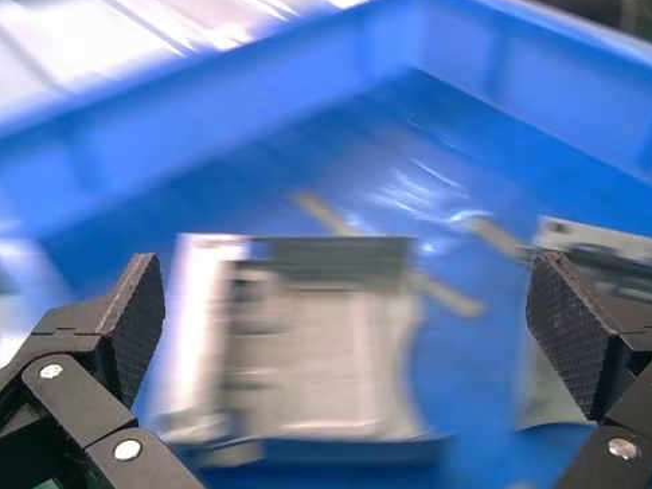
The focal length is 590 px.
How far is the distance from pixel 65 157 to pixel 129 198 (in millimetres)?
46

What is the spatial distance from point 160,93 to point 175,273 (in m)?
0.107

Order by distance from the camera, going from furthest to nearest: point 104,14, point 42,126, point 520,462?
point 104,14
point 42,126
point 520,462

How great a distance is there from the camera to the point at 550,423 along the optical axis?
0.246m

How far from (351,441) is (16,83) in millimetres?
386

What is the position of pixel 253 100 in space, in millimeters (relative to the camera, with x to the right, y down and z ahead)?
(-48, -94, 381)

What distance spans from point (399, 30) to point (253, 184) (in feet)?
0.584

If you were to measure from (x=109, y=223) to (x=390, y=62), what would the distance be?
24.4 centimetres

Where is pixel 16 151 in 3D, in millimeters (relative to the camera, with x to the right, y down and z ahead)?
(-156, -47, 291)

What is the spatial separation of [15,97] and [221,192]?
0.200 metres

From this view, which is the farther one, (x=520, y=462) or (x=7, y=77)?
(x=7, y=77)

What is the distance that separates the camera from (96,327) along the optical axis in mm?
116

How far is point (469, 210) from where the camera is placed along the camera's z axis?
1.138 ft

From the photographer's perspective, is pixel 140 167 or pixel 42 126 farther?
pixel 140 167

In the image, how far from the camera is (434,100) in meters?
0.429

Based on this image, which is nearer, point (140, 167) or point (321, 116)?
point (140, 167)

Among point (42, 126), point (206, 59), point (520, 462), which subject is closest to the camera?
point (520, 462)

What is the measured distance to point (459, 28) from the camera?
42.2cm

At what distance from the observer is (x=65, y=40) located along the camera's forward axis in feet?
1.612

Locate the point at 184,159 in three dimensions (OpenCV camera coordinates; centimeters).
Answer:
(-8.9, -5.4, 36.6)

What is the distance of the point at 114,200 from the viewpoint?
1.121 ft

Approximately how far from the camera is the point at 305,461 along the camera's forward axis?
22.9 cm

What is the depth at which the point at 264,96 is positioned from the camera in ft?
1.263
